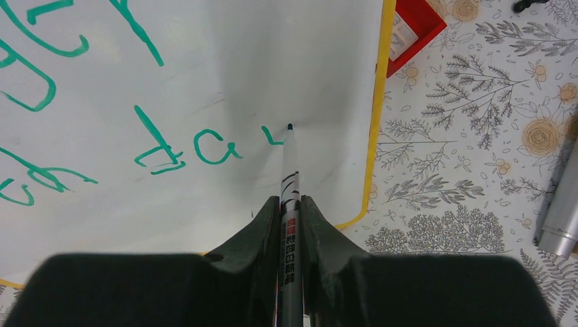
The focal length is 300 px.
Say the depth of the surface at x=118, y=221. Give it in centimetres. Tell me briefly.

The surface at x=118, y=221 has a depth from the camera of 23.4 cm.

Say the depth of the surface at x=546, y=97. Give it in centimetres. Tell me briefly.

The surface at x=546, y=97 has a depth from the camera of 31.4 cm.

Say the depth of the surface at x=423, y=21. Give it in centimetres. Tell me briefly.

The surface at x=423, y=21 has a depth from the camera of 29.2 cm.

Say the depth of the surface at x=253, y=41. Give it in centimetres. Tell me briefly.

The surface at x=253, y=41 has a depth from the camera of 14.1 cm.

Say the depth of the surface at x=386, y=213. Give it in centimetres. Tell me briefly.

The surface at x=386, y=213 has a depth from the camera of 31.7 cm.

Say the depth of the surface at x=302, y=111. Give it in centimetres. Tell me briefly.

The surface at x=302, y=111 has a depth from the camera of 17.8 cm.

